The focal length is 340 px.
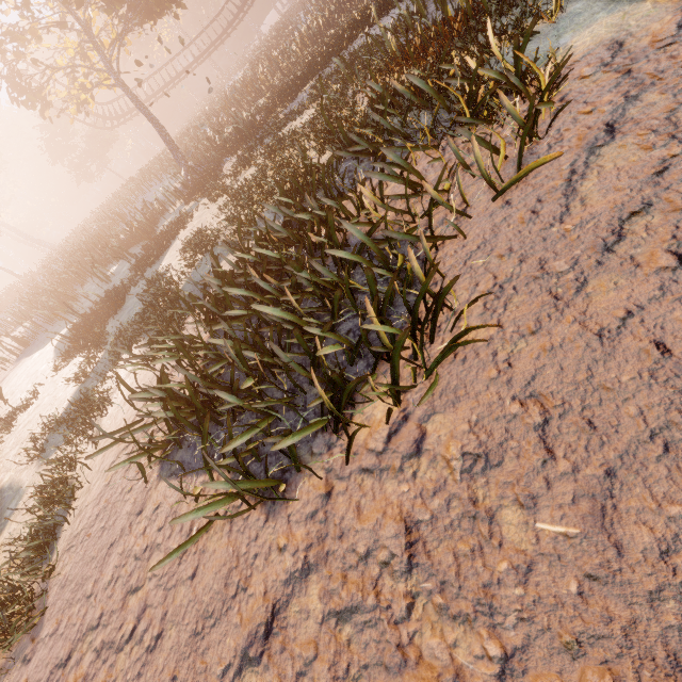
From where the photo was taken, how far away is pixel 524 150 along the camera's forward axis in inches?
145

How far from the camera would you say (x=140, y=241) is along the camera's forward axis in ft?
55.7

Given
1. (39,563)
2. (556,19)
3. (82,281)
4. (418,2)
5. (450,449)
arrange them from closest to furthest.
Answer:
(450,449)
(556,19)
(39,563)
(418,2)
(82,281)

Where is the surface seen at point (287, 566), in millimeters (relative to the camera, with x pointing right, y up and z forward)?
(-411, -1723, 2607)

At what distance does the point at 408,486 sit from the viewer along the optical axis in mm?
2357

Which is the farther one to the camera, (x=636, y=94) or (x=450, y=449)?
(x=636, y=94)

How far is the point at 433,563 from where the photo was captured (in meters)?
2.01

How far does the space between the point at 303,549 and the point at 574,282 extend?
2815 mm

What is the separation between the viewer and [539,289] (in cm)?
258

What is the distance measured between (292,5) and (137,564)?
230ft

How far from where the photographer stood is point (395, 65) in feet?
25.8

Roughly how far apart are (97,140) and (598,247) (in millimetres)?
57869

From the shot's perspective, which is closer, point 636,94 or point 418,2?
point 636,94

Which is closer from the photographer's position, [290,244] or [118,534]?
[118,534]

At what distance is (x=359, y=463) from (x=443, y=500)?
0.75 meters

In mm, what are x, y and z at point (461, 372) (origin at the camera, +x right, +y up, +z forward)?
(919, -239, 2590)

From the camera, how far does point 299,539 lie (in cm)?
267

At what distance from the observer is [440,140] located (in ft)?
15.4

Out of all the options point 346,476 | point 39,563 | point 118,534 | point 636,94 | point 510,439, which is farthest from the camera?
point 39,563

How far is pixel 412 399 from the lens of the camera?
2676mm

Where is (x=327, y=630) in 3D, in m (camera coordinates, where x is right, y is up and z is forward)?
(-0.08, -1.84, 2.17)

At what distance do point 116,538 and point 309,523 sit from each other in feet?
10.6

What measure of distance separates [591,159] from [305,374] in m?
3.24
